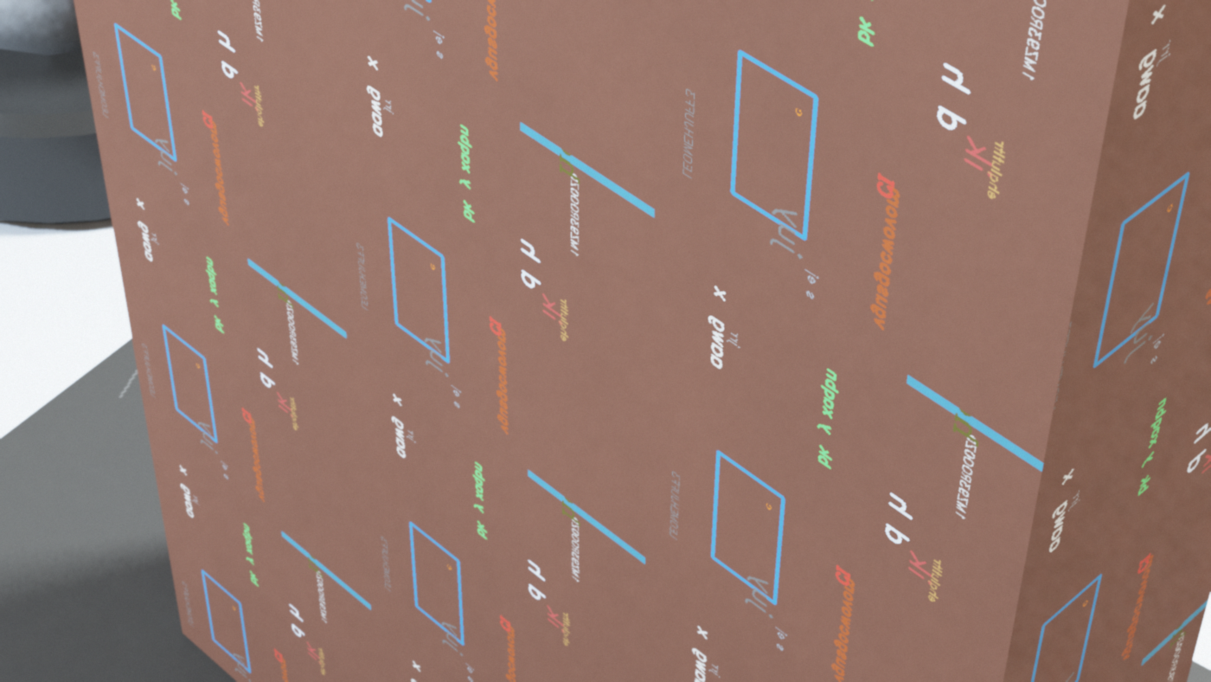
From the look of it, the spot at pixel (894, 191) is 29 cm from the camera.
Of the spot at pixel (708, 303) and the spot at pixel (904, 130), the one in front from the camera's view is the spot at pixel (904, 130).
From the viewpoint of this photo, the spot at pixel (923, 35) is 27 cm away.
The distance between the lens and the spot at pixel (223, 205) is 41 cm.
Relative to the camera, the spot at pixel (881, 332) sits at a depth of 30 cm.
The spot at pixel (527, 517) sits 39 cm from the camera.
Between the spot at pixel (881, 332) and the spot at pixel (894, 191), the distance is 2 cm.
